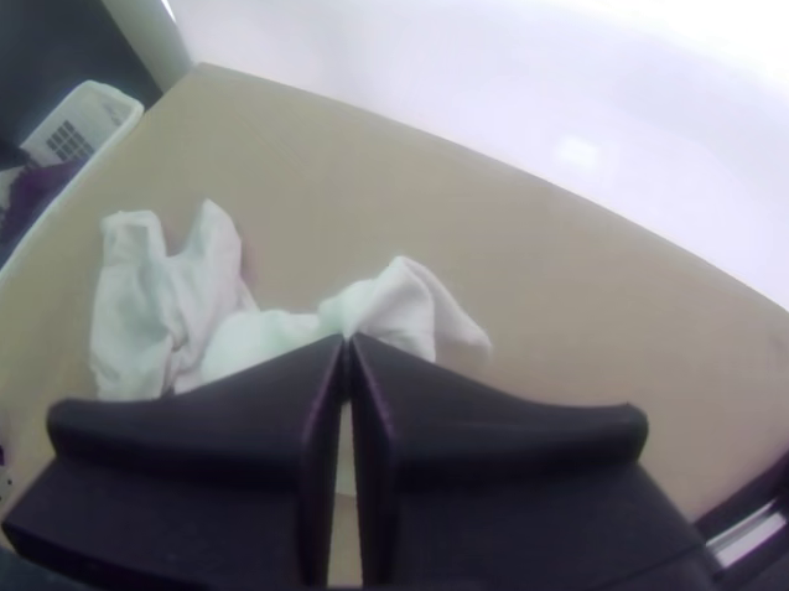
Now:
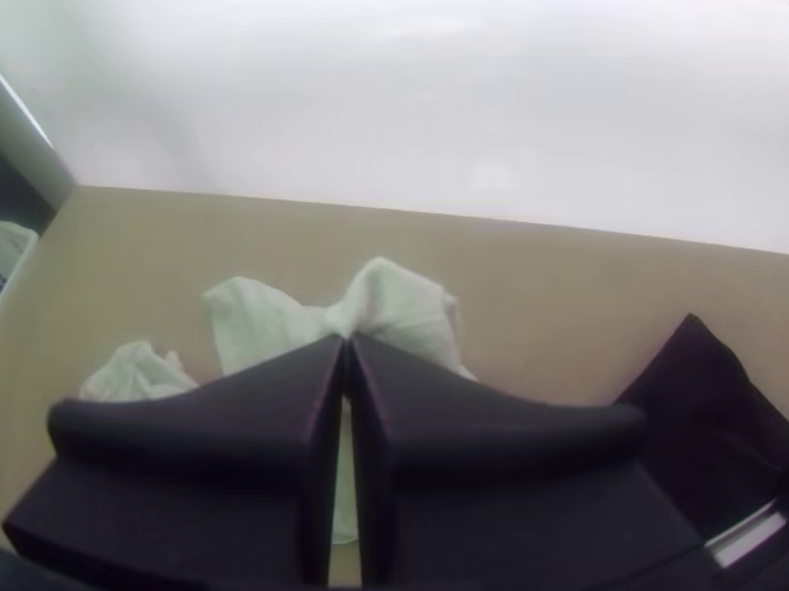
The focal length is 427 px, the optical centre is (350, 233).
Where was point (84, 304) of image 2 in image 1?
[194, 207]
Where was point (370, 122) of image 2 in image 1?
[589, 100]
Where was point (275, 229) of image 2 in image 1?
[464, 188]
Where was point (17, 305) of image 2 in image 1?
[103, 185]
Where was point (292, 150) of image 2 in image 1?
[481, 96]
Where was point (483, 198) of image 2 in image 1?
[664, 220]
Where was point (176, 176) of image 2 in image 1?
[320, 81]
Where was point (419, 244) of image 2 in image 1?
[624, 261]
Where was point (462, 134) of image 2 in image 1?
[678, 151]
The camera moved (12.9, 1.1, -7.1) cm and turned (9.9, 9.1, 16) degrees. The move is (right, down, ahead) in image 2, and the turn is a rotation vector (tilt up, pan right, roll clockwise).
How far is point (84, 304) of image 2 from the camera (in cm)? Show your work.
Same point in image 1: (194, 207)
Lens distortion: too large to triangulate
Estimated depth ≈ 51.8 cm
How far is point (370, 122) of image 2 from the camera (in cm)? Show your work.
Same point in image 1: (589, 100)
Lens distortion: too large to triangulate
Estimated depth ≈ 52.8 cm
